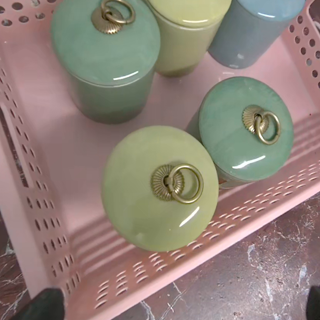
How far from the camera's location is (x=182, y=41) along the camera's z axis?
22.5 cm

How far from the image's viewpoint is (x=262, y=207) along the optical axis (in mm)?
208

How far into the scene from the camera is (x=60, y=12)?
0.189 metres

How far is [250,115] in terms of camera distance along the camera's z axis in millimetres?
185

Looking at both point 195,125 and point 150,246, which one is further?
point 195,125

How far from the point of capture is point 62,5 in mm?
191

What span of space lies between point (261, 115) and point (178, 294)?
0.570 ft

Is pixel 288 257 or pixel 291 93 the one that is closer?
pixel 288 257

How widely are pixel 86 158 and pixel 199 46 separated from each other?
5.80 inches

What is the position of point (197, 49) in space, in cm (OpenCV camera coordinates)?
(3.8, -10.0, 24.5)

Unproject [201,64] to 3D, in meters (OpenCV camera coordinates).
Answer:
(0.050, -0.106, 0.298)

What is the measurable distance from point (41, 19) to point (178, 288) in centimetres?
27.9

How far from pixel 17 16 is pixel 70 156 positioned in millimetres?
129

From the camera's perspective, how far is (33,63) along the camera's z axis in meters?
0.267

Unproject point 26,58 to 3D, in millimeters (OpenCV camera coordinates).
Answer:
(-131, -95, 267)

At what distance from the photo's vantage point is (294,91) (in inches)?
12.11

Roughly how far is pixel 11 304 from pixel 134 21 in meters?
0.236

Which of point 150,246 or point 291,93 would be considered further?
point 291,93

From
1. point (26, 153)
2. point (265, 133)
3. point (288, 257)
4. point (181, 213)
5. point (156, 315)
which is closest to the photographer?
point (181, 213)

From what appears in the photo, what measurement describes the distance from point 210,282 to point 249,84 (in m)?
0.180

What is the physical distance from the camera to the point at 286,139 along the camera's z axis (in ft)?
0.632

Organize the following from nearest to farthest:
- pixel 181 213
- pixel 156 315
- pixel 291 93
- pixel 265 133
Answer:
1. pixel 181 213
2. pixel 265 133
3. pixel 156 315
4. pixel 291 93

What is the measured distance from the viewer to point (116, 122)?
265 millimetres
